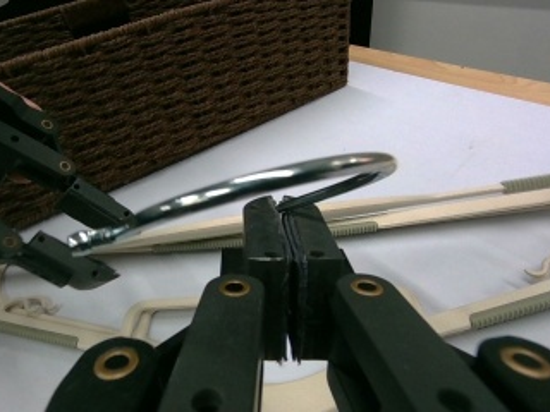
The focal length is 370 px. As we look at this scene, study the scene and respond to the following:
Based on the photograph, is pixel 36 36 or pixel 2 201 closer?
pixel 2 201

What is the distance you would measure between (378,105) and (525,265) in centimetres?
21.8

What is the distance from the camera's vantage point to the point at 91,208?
0.173 metres

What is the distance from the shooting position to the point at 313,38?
0.374 meters

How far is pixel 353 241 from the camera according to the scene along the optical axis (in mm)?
243

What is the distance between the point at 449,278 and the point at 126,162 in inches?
10.02

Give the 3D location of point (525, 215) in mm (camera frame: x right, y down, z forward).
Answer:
(155, 6, 244)

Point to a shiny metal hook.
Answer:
[260, 186]

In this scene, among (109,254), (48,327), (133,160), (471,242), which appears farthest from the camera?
(133,160)

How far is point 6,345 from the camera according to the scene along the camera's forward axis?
20.6 centimetres

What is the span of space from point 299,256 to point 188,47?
0.883 feet

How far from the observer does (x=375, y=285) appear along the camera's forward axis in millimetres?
75

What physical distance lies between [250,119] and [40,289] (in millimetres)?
233

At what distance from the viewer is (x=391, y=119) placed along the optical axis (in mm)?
360

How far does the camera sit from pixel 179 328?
20.5 centimetres

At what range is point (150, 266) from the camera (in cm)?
24.5

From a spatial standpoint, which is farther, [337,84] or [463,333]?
[337,84]

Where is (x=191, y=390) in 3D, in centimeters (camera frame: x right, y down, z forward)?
(-1.1, 2.4, 4.8)
